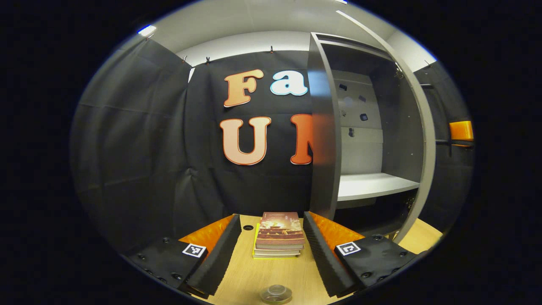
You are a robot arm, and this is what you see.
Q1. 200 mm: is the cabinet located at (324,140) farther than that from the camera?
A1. Yes.

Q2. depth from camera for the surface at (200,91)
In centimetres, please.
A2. 77.2 cm.

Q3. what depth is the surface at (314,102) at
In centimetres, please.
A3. 52.5 cm.

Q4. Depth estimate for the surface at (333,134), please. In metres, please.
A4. 0.307 m.

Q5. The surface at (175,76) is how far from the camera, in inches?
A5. 24.1 in.

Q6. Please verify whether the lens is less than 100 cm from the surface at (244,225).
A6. Yes.

